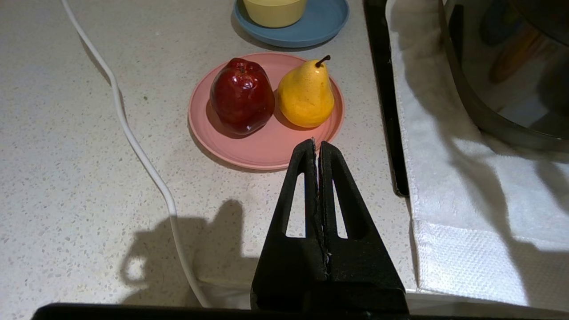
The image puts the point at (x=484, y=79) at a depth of 31 cm.
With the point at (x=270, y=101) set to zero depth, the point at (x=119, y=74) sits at 8 cm.
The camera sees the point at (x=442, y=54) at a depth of 42 cm.
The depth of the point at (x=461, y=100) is 36 cm.
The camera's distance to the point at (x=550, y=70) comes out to 25 cm.
